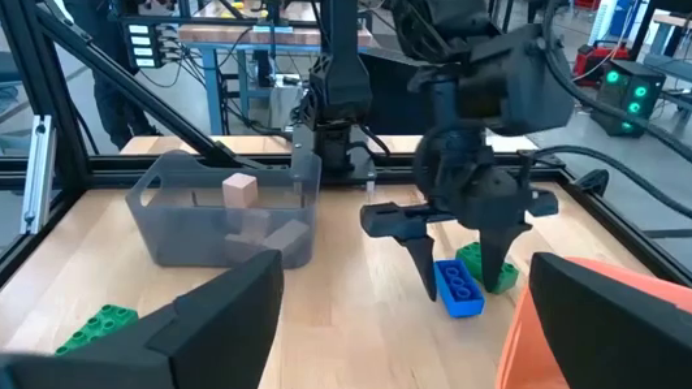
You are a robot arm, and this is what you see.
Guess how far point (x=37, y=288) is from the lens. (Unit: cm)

Close to 43 cm.

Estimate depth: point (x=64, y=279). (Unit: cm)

It's 44 cm away.

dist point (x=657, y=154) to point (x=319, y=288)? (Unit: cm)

Around 318 cm, point to point.

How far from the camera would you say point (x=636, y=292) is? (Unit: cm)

It's about 8 cm away.

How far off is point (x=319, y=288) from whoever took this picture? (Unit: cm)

44 cm, roughly.

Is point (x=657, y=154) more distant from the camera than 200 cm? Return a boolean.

true

